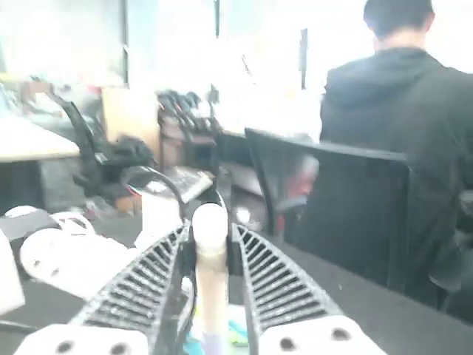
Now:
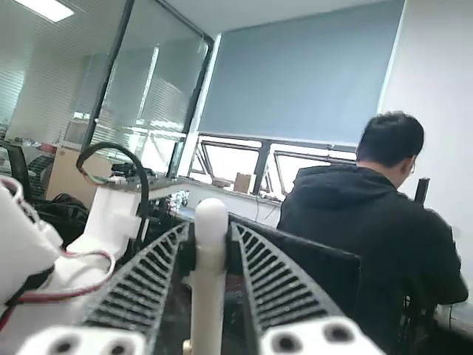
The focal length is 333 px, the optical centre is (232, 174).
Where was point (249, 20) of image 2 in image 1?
out of view
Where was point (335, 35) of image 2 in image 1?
out of view
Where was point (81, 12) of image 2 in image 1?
out of view
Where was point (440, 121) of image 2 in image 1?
out of view
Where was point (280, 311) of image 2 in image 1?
on the gripper
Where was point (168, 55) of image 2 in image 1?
out of view
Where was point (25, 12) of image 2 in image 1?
out of view
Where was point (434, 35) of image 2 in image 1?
out of view
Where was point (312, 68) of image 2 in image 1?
out of view
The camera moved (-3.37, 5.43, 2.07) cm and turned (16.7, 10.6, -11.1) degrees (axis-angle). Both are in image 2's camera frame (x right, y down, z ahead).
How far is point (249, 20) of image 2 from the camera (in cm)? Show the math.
Match in image 1: out of view, so can't triangulate
Estimated depth ≈ 301.7 cm
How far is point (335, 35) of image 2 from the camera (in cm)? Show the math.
Match in image 1: out of view, so can't triangulate
Estimated depth ≈ 249.5 cm
